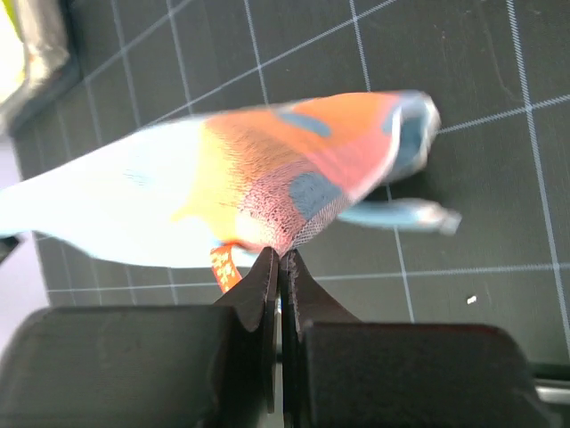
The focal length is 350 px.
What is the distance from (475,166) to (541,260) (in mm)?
79

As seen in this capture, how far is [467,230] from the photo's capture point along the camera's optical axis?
26.2cm

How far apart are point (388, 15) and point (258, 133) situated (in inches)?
6.72

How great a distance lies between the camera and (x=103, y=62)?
0.49 metres

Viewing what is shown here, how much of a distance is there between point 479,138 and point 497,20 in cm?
7.8

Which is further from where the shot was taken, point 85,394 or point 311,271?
point 311,271

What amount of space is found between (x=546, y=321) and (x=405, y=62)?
0.21 meters

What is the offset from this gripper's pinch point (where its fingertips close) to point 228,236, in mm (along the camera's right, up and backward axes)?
(-22, 8, -3)

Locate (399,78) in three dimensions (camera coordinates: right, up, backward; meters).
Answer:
(0.089, 0.106, -0.274)

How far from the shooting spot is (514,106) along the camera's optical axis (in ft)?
0.77

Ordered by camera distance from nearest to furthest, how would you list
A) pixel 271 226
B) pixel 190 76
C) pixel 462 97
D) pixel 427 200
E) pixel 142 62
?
pixel 271 226
pixel 462 97
pixel 427 200
pixel 190 76
pixel 142 62

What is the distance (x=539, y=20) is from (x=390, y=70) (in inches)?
3.81

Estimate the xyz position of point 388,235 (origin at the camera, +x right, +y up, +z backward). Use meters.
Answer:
(0.087, -0.019, -0.297)

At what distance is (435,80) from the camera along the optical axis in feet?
0.85

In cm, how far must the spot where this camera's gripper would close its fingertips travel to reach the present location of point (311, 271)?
20.3

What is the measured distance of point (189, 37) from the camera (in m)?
0.39

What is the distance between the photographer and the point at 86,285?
61.7 cm

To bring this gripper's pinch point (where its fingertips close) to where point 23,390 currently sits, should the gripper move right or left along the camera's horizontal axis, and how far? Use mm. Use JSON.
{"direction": "left", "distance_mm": 20}

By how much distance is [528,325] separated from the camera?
249 mm

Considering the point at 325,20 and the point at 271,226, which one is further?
the point at 325,20

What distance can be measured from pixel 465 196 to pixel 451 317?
98mm

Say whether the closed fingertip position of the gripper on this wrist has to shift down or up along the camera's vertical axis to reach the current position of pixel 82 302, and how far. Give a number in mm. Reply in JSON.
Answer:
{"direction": "down", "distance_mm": 146}

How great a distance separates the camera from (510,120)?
23.7 cm

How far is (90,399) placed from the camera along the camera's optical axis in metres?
0.03

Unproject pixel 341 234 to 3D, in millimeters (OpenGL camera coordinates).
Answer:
(51, -19, -322)

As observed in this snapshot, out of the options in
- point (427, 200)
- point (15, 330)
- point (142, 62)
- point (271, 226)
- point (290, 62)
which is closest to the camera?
point (271, 226)
